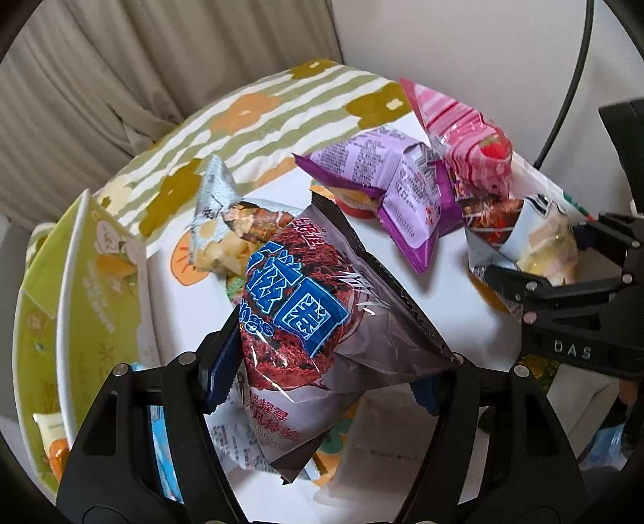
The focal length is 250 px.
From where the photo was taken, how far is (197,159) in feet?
2.269

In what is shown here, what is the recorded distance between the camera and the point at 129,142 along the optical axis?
0.859 m

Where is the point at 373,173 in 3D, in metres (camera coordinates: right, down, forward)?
(0.034, -0.050, 0.156)

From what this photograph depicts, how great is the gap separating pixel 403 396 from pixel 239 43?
138.0 centimetres

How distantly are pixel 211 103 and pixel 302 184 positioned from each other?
965 millimetres

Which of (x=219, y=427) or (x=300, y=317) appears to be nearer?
(x=300, y=317)

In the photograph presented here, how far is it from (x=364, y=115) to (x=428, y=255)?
23.39 inches

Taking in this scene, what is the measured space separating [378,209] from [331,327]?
0.355 ft

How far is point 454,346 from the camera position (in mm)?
152

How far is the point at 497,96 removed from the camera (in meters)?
0.489

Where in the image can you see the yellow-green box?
(76,283)

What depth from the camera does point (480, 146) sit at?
0.457ft

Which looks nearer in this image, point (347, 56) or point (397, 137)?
point (397, 137)

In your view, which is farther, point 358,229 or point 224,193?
point 358,229

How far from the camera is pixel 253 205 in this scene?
17.0cm

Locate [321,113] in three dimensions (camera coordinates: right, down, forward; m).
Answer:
(-0.002, -0.401, 0.660)

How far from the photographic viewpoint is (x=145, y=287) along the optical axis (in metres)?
0.230

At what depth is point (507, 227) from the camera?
0.118 metres

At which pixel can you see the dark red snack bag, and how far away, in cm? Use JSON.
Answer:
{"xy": [317, 321], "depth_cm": 7.2}
